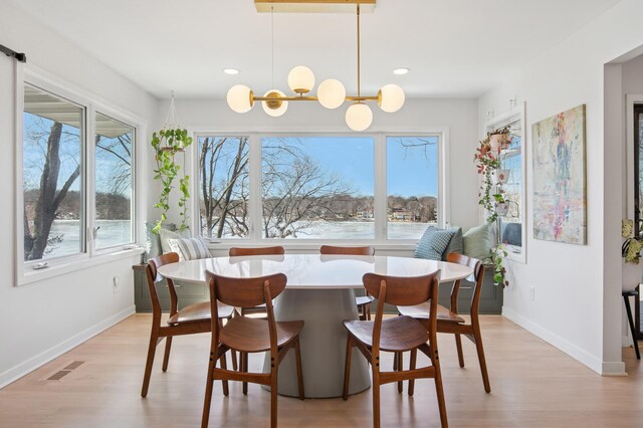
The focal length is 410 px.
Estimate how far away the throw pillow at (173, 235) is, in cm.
437.9
